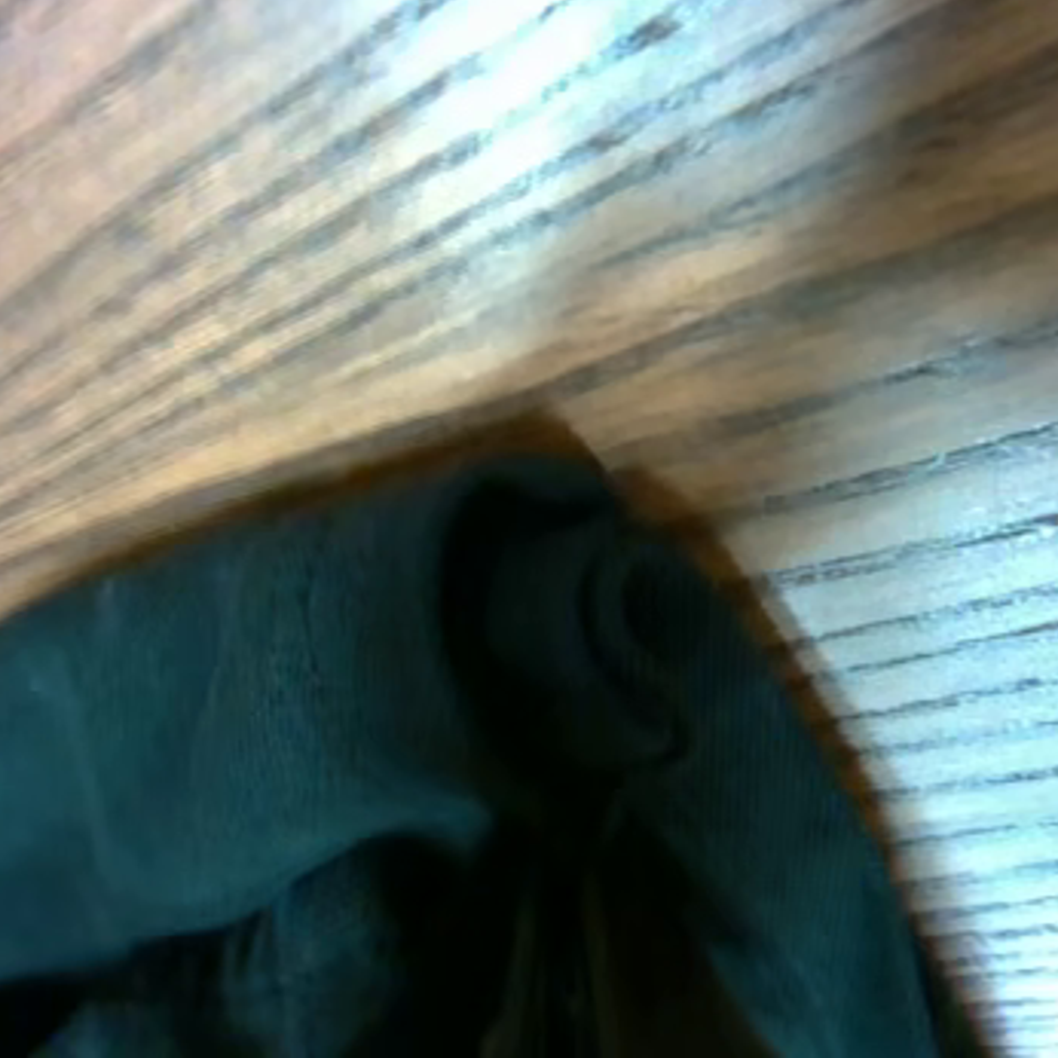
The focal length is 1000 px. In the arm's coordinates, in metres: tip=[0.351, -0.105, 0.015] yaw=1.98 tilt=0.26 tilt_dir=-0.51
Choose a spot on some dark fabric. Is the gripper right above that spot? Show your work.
Dark fabric: at (353, 784)
Spot straight below the gripper: (579, 773)
Error right in the picture ≈ -0.023 m
Error up in the picture ≈ -0.003 m
Picture right, in the arm's axes = (cos(yaw), sin(yaw)) = (cos(1.98), sin(1.98)) = (-0.398, 0.917)
Picture up, in the arm's axes = (-sin(yaw), cos(yaw)) = (-0.917, -0.398)
Move = error right × picture right + error up × picture up = -0.023 × (-0.398, 0.917) + (-0.003) × (-0.917, -0.398) = (0.012, -0.020) m
Goal = tip + move = (0.351, -0.105) + (0.012, -0.020) = (0.363, -0.125) m
Length of the move = √(0.012² + (-0.020)²) = 0.023 m
Lined up (within 0.02 m)? 0.023 ≥ 0.02, so no
